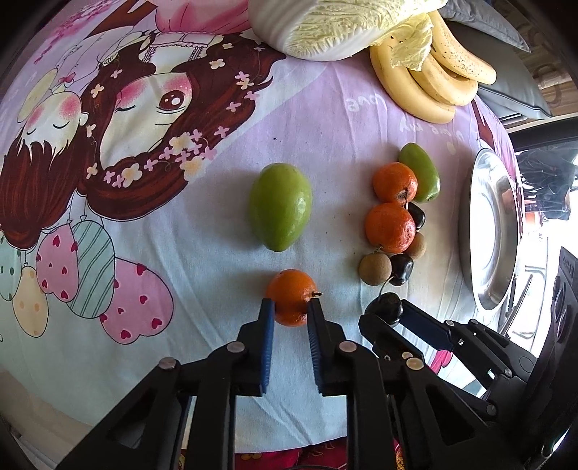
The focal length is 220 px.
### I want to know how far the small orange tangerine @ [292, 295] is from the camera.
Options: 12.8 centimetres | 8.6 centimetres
12.8 centimetres

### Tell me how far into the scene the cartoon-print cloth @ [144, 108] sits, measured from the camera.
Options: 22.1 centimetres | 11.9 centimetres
11.9 centimetres

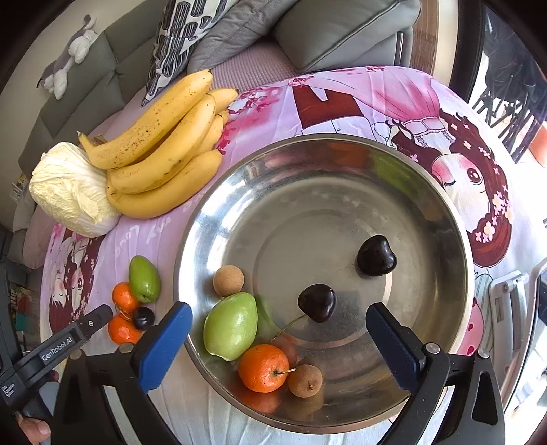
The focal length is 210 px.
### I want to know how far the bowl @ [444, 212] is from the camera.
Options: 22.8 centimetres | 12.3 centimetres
12.3 centimetres

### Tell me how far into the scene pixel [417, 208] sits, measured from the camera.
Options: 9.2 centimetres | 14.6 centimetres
14.6 centimetres

